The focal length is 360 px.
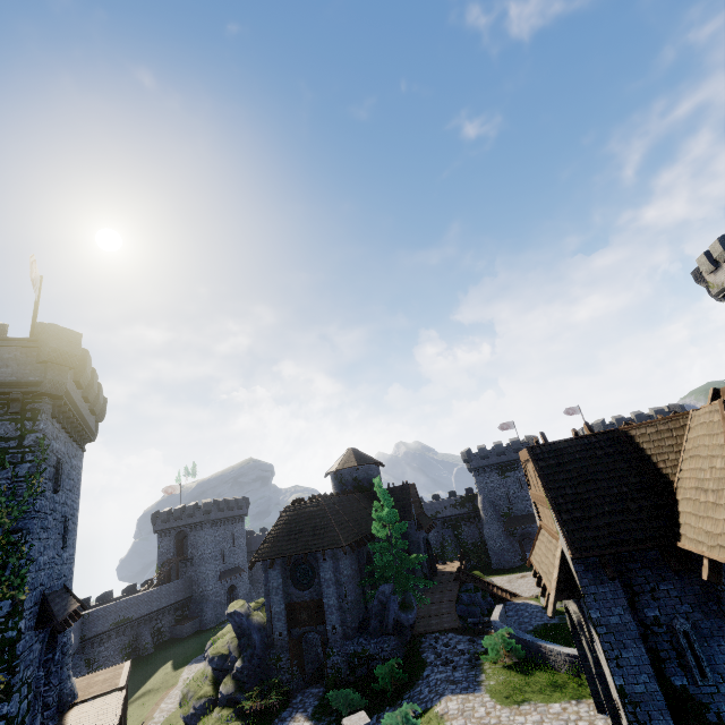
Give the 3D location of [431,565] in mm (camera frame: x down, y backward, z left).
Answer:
(20632, -36781, -6954)

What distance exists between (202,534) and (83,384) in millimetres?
46441

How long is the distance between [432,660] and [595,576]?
14032 millimetres

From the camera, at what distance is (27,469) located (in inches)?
595

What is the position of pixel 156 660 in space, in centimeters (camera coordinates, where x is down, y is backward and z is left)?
(3469, -4212, 2389)

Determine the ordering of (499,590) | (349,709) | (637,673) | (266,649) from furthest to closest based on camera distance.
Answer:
(499,590), (266,649), (349,709), (637,673)

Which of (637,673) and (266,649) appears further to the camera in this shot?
(266,649)

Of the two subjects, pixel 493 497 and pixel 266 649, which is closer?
pixel 266 649

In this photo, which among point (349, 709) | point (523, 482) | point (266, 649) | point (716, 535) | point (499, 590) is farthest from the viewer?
point (523, 482)

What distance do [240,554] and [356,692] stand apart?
165ft

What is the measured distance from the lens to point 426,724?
48.8ft

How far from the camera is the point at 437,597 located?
29359mm

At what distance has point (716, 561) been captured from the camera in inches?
323

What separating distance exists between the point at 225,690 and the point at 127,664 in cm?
674

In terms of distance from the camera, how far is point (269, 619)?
24250 mm

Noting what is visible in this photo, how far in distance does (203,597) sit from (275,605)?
1545 inches

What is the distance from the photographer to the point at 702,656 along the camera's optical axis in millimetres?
9109

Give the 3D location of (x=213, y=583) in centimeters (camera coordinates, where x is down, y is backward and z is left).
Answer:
(3349, -5481, 2252)

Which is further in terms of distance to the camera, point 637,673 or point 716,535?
point 637,673

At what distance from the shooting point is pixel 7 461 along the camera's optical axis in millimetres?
14844

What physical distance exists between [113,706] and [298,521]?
41.2ft

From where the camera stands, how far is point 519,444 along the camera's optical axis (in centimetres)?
5575

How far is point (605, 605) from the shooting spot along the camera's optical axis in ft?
32.3
